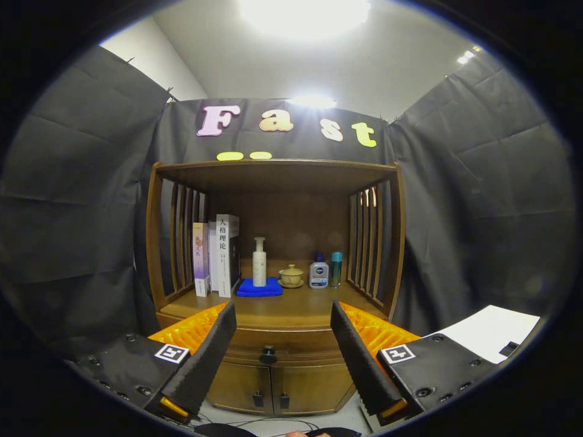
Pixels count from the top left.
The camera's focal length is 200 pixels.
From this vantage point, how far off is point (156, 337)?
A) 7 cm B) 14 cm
A

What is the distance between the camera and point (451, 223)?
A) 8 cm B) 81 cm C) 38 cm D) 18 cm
B

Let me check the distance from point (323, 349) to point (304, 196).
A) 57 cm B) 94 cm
A

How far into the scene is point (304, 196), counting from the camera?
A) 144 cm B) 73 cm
B

